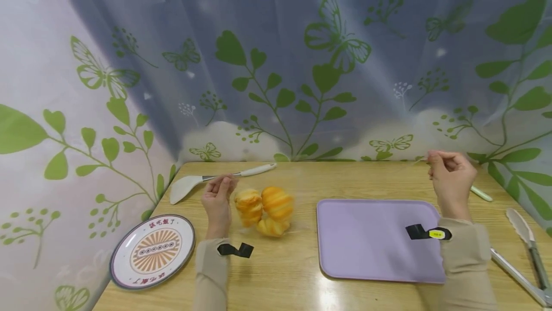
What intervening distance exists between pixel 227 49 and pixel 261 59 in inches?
3.34

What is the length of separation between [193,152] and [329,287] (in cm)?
61.4

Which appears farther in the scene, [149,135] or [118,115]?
[149,135]

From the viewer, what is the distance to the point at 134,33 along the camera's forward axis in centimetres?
51.3

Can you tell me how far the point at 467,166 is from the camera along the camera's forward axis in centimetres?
36.3

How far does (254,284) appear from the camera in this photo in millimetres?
467

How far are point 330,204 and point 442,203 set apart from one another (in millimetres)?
270

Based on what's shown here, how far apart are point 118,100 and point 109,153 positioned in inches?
6.19

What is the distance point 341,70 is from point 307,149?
29.5 centimetres

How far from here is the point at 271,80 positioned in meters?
0.53

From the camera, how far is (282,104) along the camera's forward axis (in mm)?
586

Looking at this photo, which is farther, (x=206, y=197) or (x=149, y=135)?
(x=149, y=135)

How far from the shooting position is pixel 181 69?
1.805ft

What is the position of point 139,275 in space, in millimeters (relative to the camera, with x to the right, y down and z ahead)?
(-312, 304, 496)

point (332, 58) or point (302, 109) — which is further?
point (302, 109)

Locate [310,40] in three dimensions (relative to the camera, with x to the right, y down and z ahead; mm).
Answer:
(70, -261, 445)

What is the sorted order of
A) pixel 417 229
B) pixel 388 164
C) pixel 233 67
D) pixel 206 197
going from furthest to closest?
1. pixel 388 164
2. pixel 233 67
3. pixel 206 197
4. pixel 417 229

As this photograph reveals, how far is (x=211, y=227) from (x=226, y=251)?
0.206ft

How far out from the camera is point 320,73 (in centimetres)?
49.7

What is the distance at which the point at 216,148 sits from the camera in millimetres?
745

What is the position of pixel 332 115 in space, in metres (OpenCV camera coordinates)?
(0.155, -0.121, 0.594)

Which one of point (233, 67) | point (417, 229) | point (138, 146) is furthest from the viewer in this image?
point (138, 146)

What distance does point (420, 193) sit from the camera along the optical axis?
60.6cm
